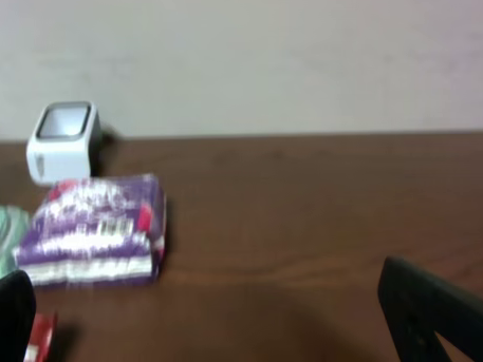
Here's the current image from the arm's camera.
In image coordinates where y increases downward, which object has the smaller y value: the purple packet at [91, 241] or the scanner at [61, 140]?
the scanner

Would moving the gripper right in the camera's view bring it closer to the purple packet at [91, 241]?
no

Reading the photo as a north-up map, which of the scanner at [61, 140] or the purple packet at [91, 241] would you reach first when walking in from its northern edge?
the scanner

